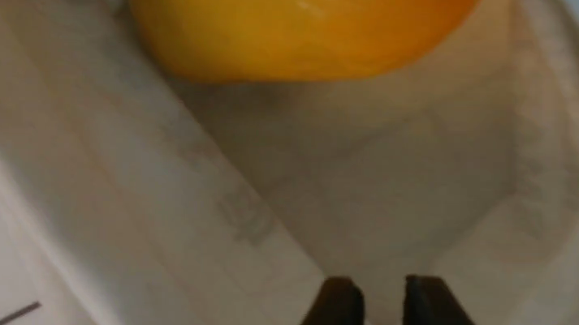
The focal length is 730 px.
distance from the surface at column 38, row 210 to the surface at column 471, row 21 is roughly 6in
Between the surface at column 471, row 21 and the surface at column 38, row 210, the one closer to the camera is the surface at column 38, row 210.
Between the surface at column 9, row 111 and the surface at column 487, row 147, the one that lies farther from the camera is the surface at column 487, row 147.
